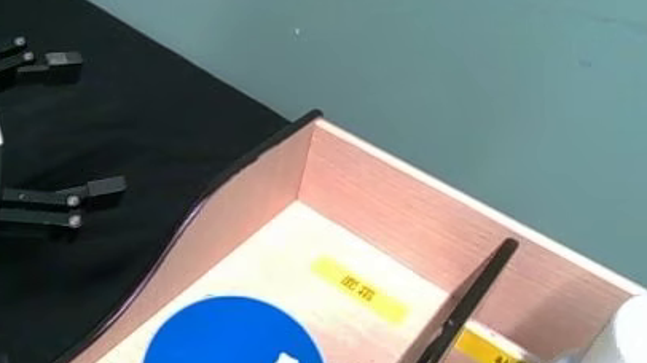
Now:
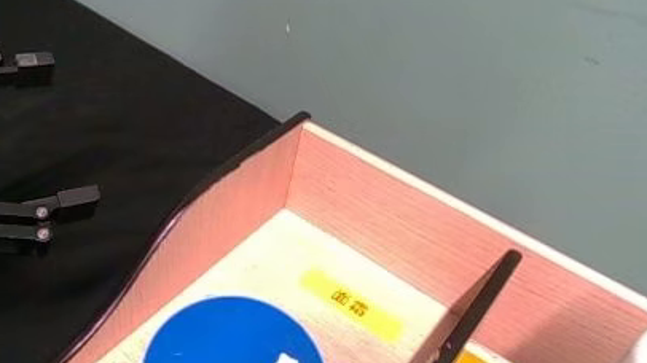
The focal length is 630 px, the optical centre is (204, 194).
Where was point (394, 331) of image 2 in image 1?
[399, 315]
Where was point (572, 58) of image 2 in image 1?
[569, 61]
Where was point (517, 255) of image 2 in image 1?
[514, 243]
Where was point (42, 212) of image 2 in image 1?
[73, 200]
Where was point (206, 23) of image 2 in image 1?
[217, 24]
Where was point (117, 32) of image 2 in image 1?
[130, 33]
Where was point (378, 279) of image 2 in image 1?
[384, 266]
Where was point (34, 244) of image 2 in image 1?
[65, 230]
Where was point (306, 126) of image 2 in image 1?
[318, 123]
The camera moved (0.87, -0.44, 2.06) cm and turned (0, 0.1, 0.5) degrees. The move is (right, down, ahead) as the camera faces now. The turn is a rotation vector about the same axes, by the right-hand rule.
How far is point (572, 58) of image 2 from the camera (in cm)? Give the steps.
Match in image 1: (569, 61)
Lens distortion: small
With the camera's turn undone = (569, 61) rotated by (0, -0.1, -0.5) degrees = (566, 58)
Shift in x = 566 - 572 = -6 px, too small to triangulate
Estimated depth: about 35.3 cm
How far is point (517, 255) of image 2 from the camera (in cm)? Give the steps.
Match in image 1: (514, 243)
Lens distortion: small
With the camera's turn undone = (514, 243) rotated by (0, -0.1, -0.5) degrees = (513, 240)
Shift in y = 240 - 255 = -15 px
Pixels from centre = 240 - 194 = 46 px
Depth = (focal length * move down - pixels from centre * move ahead) / shift = (630 * (-0.44) - 46 * 2.06) / (-15) = (-277.2 - 94.76) / (-15) = -371.96 / (-15) = 24.8 cm
